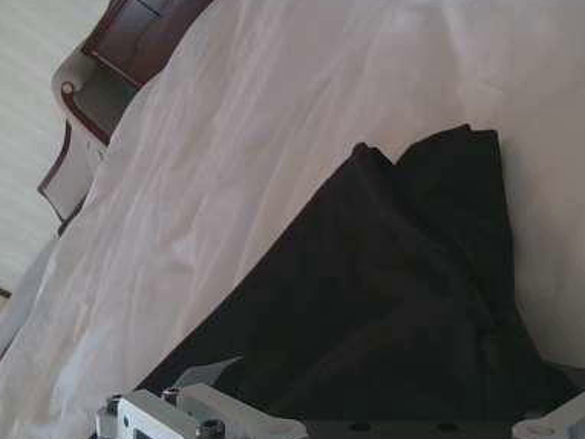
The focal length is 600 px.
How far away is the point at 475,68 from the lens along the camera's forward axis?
0.33m

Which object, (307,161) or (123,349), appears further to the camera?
(123,349)

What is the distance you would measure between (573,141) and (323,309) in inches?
5.23

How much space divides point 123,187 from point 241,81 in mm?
417

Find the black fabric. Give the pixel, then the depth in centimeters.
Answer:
[383,305], 24.5 centimeters

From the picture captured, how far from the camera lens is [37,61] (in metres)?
3.67

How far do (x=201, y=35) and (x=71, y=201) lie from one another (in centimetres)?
293.4

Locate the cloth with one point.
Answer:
(391, 413)

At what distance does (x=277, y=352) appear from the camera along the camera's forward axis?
29.1cm

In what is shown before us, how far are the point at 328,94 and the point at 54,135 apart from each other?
374.3 centimetres

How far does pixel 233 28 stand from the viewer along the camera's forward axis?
105.0cm

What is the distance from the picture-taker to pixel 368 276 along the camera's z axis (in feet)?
0.87

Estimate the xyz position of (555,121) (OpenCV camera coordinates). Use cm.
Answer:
(11.6, -4.3, 25.4)

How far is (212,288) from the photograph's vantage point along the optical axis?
0.47 metres

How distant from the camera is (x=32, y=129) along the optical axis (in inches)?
152.80

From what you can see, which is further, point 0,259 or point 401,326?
point 0,259

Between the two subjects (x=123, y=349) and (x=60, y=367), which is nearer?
(x=123, y=349)

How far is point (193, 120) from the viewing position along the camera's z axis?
2.819ft

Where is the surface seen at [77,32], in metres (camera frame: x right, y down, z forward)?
(-1.213, -1.063, 3.585)
